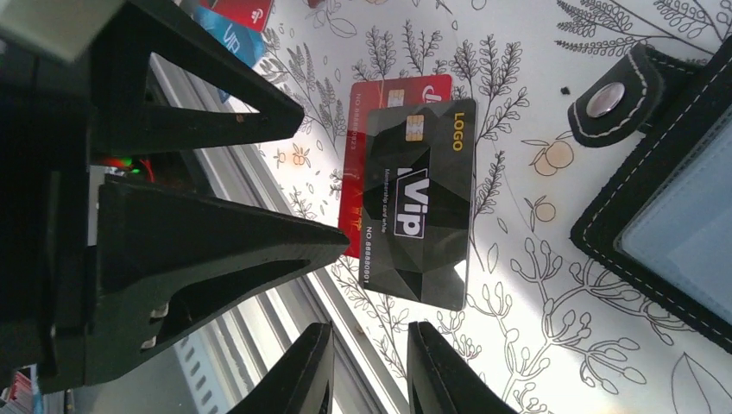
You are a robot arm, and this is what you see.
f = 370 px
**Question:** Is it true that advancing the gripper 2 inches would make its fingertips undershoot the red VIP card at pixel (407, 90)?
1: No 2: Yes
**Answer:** 2

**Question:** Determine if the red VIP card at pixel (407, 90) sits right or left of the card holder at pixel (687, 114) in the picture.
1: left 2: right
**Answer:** 1

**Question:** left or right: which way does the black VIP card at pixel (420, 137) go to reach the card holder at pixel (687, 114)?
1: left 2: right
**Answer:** 2

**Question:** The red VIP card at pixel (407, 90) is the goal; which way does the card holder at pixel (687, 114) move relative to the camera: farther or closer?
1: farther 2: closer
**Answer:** 1

